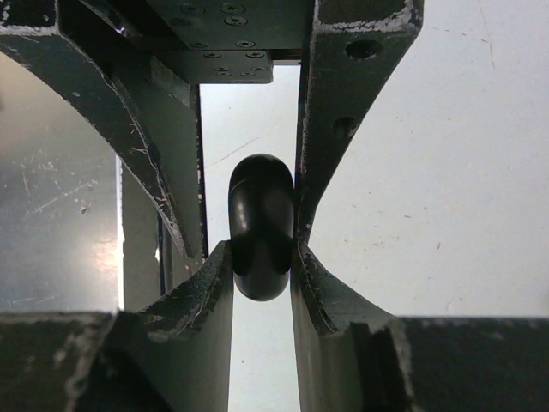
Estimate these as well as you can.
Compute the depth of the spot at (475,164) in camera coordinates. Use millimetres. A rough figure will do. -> 334 mm.
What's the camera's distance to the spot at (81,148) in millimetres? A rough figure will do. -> 512 mm.
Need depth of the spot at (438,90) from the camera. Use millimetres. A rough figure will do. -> 352 mm.
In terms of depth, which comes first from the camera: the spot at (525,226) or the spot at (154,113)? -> The spot at (154,113).
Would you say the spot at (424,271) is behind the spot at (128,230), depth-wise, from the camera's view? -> No.
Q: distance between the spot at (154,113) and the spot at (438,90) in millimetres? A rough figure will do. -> 312 mm.
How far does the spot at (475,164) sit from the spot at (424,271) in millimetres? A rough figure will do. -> 107 mm.
